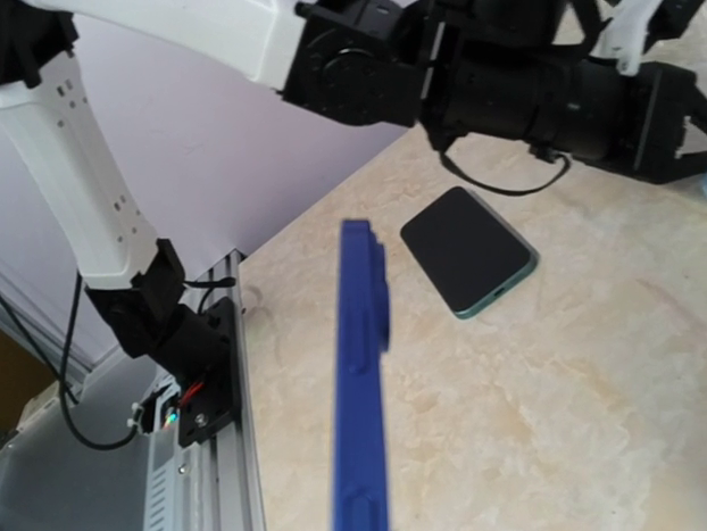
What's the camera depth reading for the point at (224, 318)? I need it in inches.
about 24.6 inches
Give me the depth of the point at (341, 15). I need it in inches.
about 11.6 inches
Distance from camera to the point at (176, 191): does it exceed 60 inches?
no
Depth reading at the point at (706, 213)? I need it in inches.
about 13.1 inches
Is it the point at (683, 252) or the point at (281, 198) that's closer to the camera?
the point at (683, 252)
